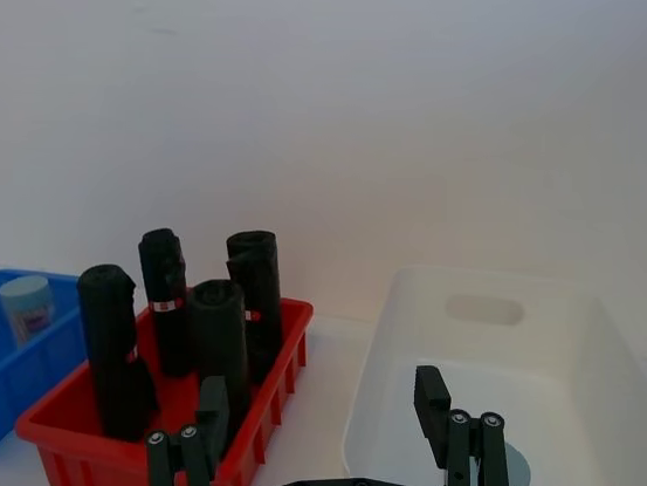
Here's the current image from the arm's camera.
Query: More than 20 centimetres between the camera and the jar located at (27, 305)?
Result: yes
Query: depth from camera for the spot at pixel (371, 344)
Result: 35.2 centimetres
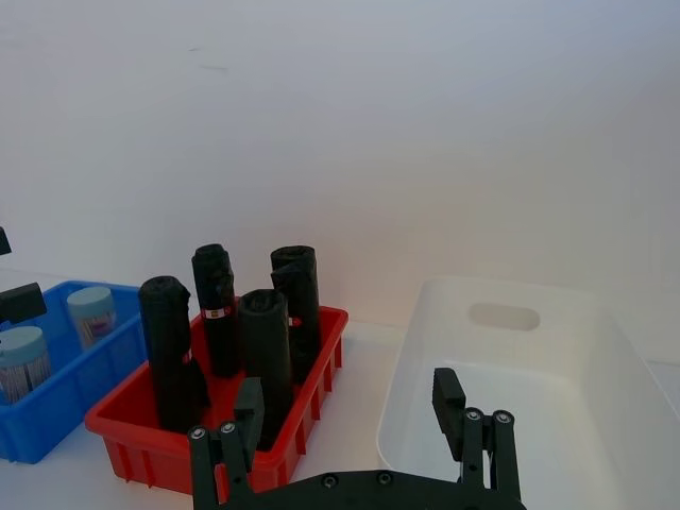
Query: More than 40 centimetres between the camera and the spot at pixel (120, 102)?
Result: yes
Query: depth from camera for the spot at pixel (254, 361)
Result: 34.6 centimetres
